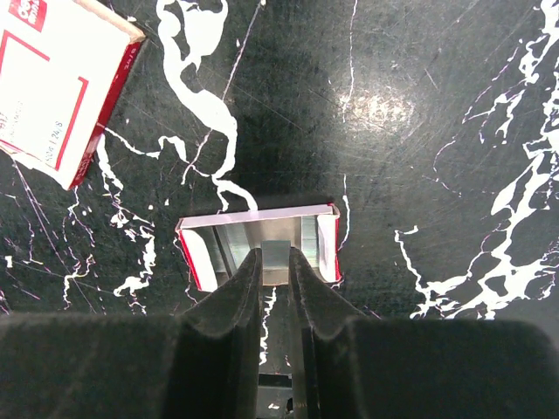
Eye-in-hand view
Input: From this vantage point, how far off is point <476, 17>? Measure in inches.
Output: Maybe 4.3 inches.
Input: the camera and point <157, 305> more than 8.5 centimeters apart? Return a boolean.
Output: True
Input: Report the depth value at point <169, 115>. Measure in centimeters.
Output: Depth: 13.0 centimeters.
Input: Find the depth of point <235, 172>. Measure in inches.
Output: Looks like 5.6 inches.
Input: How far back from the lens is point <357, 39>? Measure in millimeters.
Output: About 114 millimeters from the camera.
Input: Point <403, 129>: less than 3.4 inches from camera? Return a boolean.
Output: False
